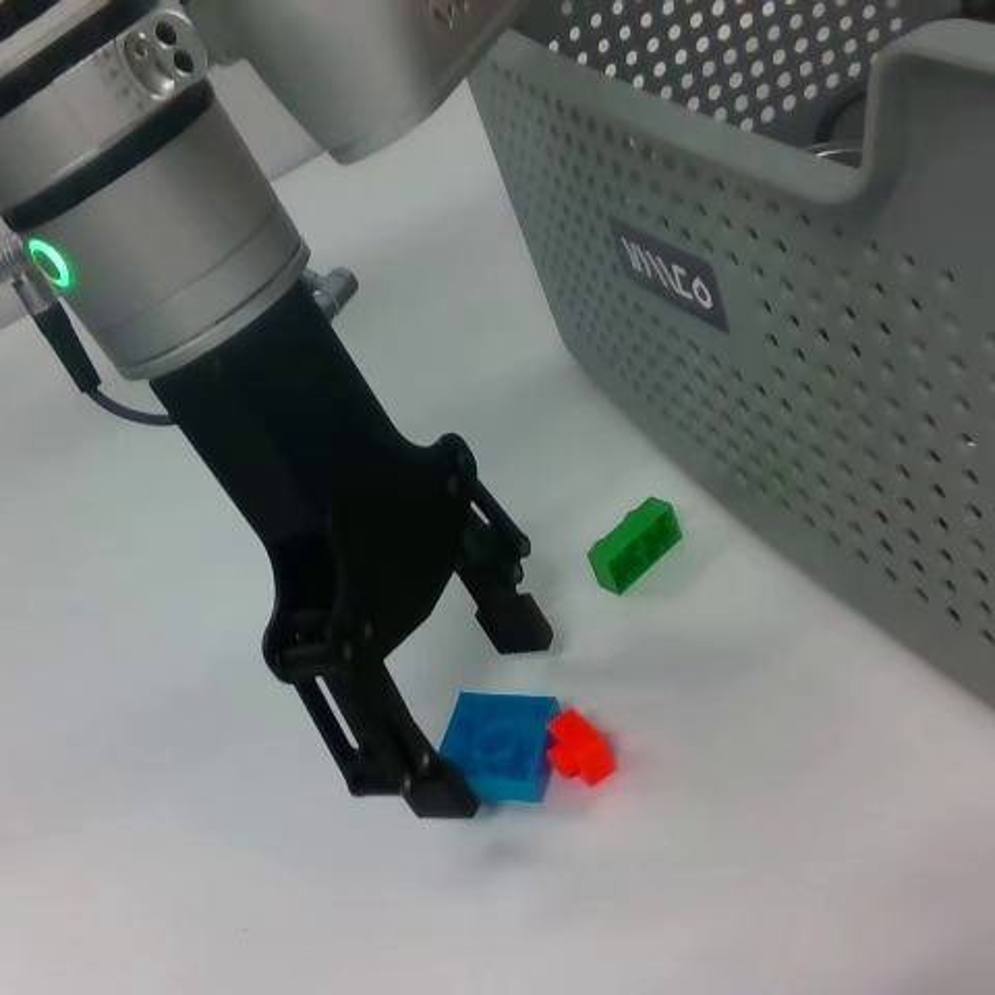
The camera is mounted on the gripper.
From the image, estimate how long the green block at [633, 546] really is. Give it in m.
0.034m.
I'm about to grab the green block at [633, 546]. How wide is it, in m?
0.018m.
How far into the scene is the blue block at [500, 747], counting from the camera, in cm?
36.8cm.
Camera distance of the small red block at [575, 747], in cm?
35.5cm.
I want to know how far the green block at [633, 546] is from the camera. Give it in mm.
408mm.
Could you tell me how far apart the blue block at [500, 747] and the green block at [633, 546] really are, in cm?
8.5cm.
